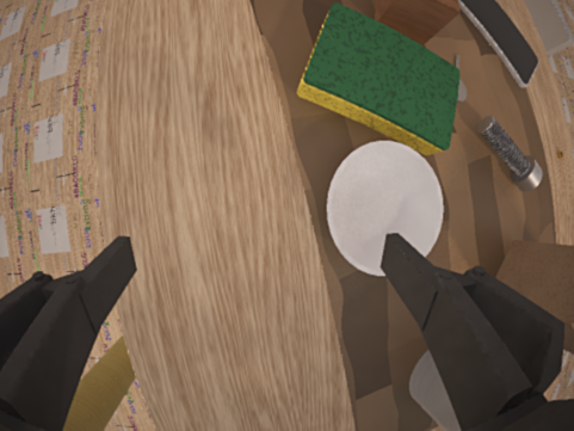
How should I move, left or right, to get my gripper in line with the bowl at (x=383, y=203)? right
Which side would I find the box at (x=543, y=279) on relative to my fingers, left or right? right
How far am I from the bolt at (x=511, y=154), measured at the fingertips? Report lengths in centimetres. 23.4 cm
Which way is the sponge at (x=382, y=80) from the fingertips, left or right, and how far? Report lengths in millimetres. 82 mm right
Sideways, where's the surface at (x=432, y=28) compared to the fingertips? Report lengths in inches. 5.5 in right
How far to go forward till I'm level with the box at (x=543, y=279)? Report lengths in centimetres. 1.5 cm
